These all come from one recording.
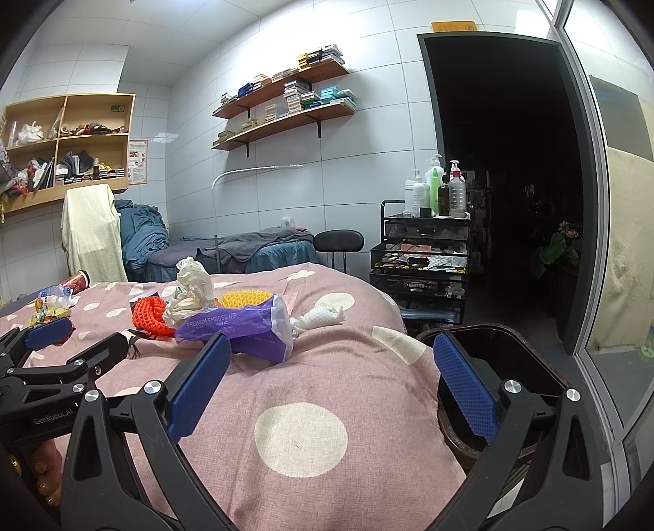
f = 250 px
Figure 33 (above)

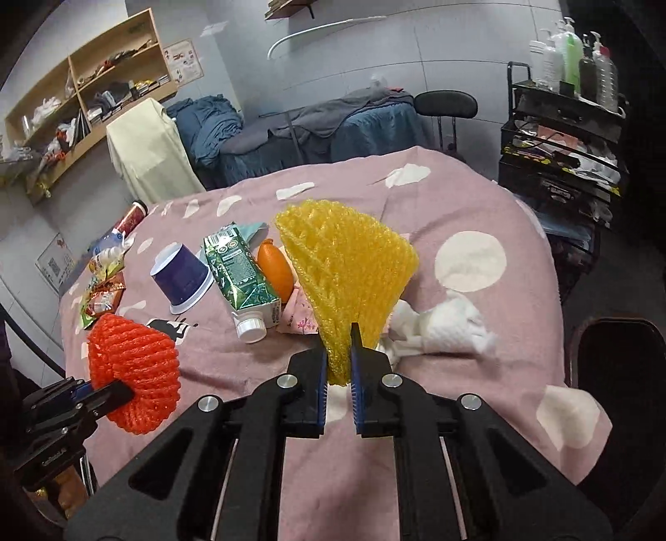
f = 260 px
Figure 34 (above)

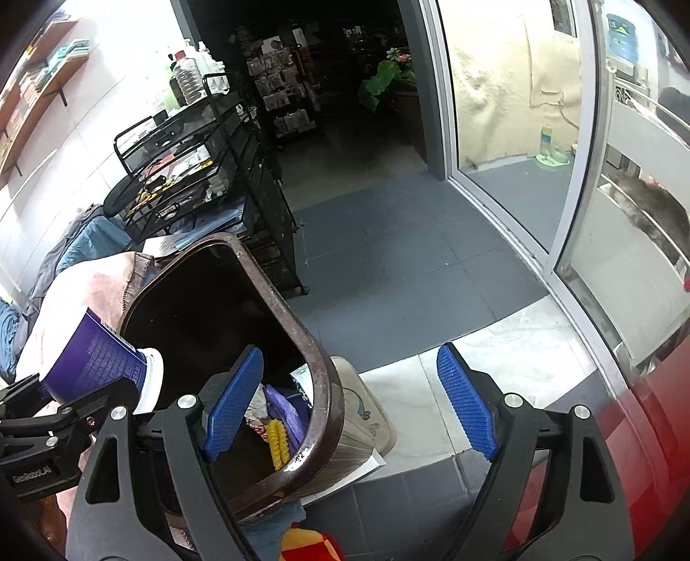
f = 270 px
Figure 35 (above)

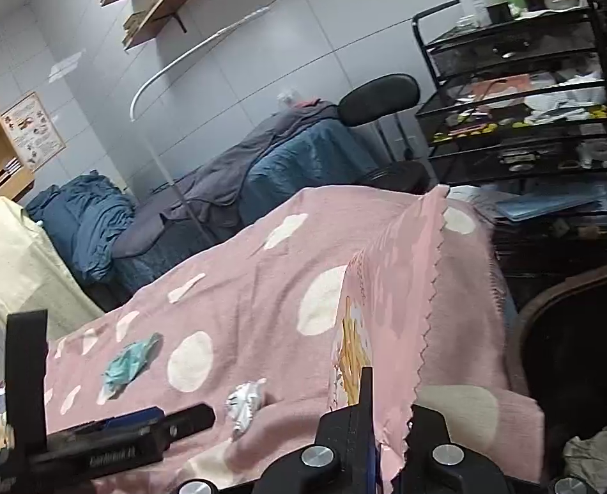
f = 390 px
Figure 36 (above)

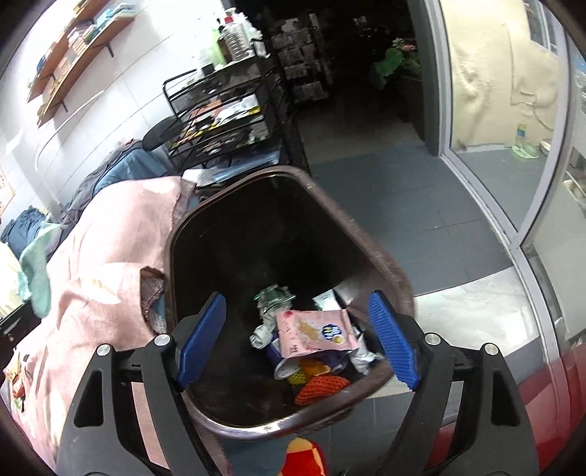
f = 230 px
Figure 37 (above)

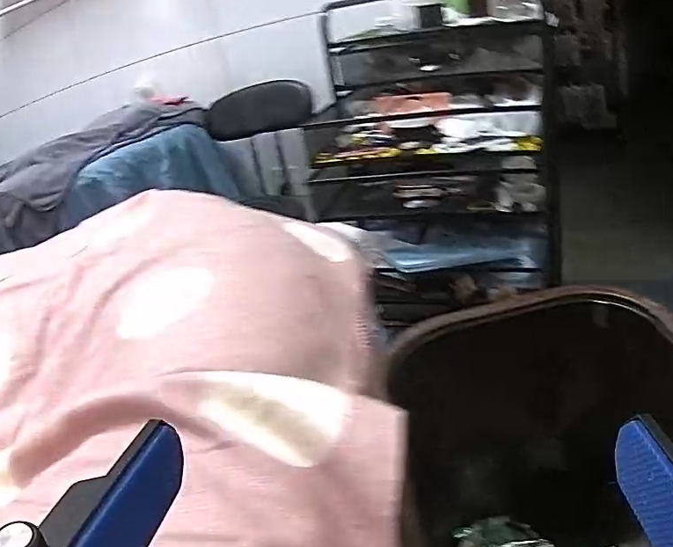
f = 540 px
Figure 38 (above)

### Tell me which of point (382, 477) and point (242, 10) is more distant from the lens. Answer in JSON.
{"estimate": "point (242, 10)"}

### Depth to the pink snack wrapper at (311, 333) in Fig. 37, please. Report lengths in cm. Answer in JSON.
{"estimate_cm": 34.5}

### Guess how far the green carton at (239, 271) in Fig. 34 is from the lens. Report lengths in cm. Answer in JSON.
{"estimate_cm": 24.4}

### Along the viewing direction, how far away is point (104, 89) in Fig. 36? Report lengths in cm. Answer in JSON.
{"estimate_cm": 237.3}

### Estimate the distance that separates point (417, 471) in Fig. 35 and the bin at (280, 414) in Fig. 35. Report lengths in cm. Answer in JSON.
{"estimate_cm": 47.4}

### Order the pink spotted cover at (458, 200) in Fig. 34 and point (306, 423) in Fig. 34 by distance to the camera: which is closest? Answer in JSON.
{"estimate": "point (306, 423) in Fig. 34"}

